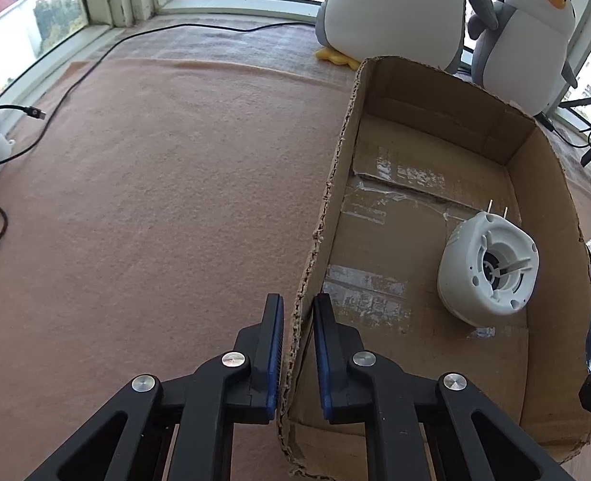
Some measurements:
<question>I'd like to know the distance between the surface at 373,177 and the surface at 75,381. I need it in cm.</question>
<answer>Estimated: 23.5cm.</answer>
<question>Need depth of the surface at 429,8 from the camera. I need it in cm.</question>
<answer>The depth is 20.8cm.</answer>
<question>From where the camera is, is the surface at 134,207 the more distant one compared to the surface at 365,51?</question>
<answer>no</answer>
